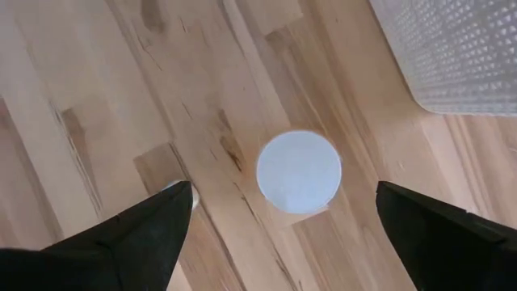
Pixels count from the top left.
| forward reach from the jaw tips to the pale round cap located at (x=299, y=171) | 2.8 cm. |
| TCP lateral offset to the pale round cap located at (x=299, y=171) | Right by 0.8 cm. |
